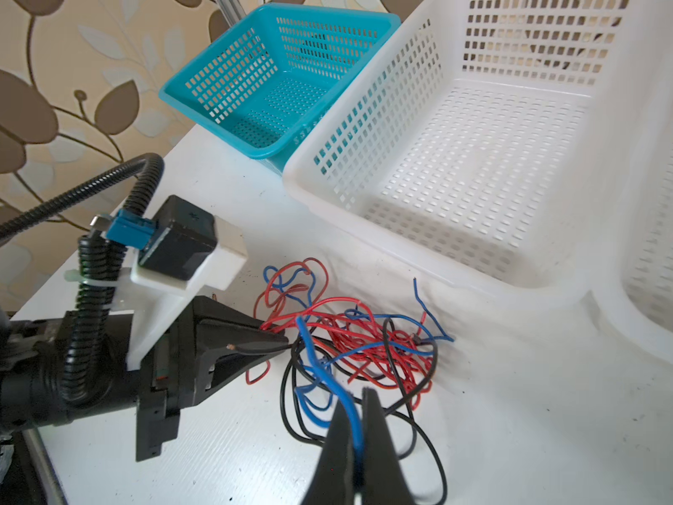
From the camera, how far is the surface at (517, 97) in mm? Just the number.
350

Compare the surface at (252, 483) with the surface at (157, 276): which one is closer to the camera?
surface at (157, 276)

The surface at (570, 486) and the surface at (517, 97): distance in mm? Just the number.
387

